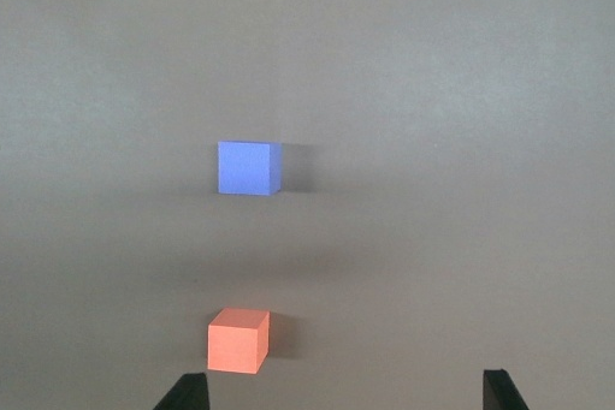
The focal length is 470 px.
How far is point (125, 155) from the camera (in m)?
0.595
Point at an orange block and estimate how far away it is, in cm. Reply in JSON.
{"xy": [238, 331], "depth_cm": 57.0}
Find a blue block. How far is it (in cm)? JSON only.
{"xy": [249, 165], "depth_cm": 53.1}
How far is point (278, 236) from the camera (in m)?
0.609
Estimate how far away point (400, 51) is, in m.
0.562
